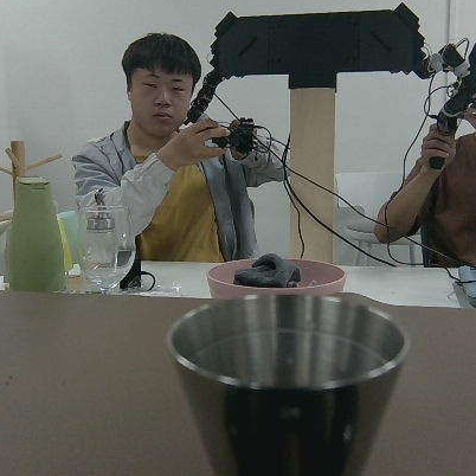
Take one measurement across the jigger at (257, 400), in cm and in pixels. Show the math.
Physical size ~ 8.6 cm
Edges: (188, 400), (387, 400)
Apparent size = 387 - 188 = 199 px
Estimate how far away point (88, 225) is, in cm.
72.4
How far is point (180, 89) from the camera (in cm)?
128.2
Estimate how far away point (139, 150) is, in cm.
134.9
